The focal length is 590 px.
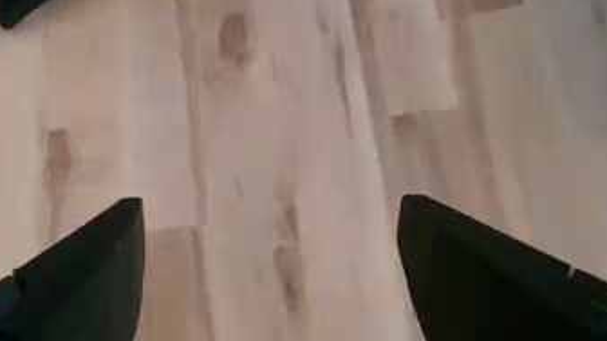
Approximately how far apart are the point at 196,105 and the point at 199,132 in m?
0.016

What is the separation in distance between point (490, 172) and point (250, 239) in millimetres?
119

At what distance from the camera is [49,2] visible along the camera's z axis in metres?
0.333

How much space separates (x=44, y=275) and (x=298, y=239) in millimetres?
221

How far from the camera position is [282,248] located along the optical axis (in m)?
0.288

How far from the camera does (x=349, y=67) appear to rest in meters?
0.313

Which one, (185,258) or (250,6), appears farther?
(250,6)

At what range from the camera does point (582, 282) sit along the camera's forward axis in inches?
3.03

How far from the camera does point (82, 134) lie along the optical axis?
0.307m

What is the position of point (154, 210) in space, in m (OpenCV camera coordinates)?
(-0.076, 0.020, 0.295)

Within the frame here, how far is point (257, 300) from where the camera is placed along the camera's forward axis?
28.3cm

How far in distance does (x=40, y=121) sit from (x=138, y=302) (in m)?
0.249

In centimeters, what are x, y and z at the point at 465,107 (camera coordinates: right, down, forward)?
(7.9, -3.2, 30.2)

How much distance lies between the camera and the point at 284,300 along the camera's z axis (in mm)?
283

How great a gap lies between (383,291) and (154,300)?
10.9cm

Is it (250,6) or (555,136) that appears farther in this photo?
(250,6)

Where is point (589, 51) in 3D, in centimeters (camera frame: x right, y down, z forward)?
(14.1, -6.0, 30.5)

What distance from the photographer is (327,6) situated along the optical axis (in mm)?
324

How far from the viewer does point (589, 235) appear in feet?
0.930

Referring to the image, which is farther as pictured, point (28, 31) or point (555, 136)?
point (28, 31)

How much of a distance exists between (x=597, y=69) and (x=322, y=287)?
0.172 m
